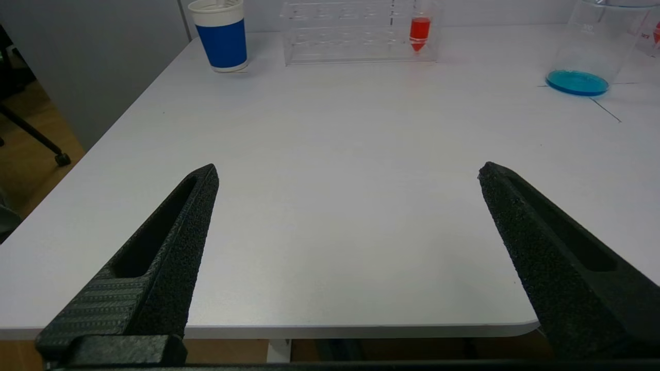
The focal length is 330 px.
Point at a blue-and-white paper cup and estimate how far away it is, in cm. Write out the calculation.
Location: (223, 53)
Endpoints: (200, 37), (245, 33)
Apparent span = sqrt((245 - 200)^2 + (37 - 33)^2) = 45 px
Physical span: about 6.5 cm
Distance = focal length * physical span / apparent span = 330 * 6.5 / 45 = 47.7 cm
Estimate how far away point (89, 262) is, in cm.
25.7
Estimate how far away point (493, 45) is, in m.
0.543
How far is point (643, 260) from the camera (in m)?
0.235
